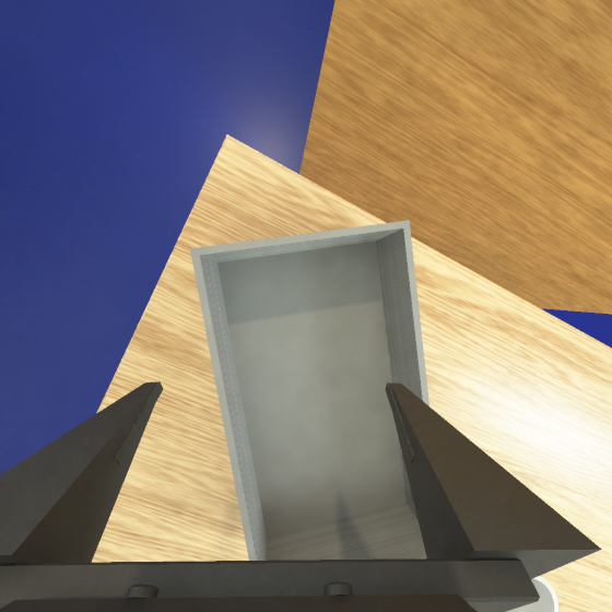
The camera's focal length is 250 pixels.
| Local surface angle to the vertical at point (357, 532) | 0° |
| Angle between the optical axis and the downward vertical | 8° |
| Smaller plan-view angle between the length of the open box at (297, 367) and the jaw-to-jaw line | 81° |
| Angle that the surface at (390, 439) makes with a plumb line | 90° |
